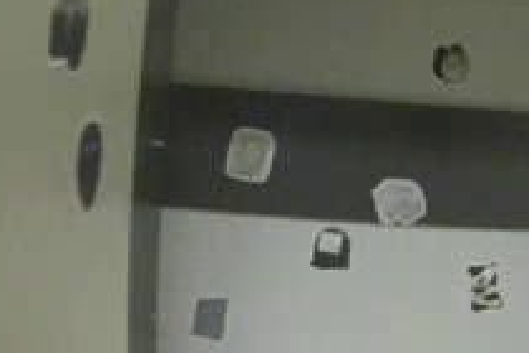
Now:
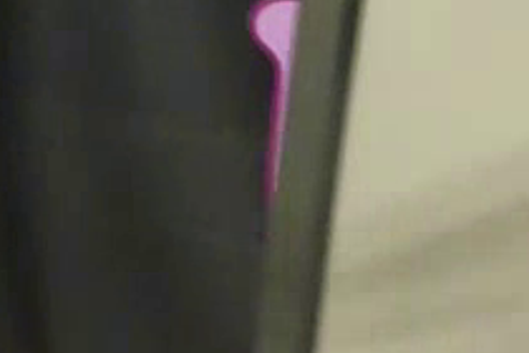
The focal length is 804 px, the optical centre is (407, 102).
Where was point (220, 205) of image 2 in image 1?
hidden
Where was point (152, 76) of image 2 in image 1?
out of view
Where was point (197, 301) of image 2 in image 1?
out of view
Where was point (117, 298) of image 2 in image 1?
out of view
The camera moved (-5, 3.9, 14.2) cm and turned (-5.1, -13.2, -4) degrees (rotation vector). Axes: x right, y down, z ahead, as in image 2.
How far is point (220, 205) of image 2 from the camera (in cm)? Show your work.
Same point in image 1: hidden, so can't triangulate
Depth by eye ≈ 63.7 cm
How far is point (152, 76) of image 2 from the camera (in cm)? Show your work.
Same point in image 1: out of view, so can't triangulate
Depth by eye ≈ 62.6 cm
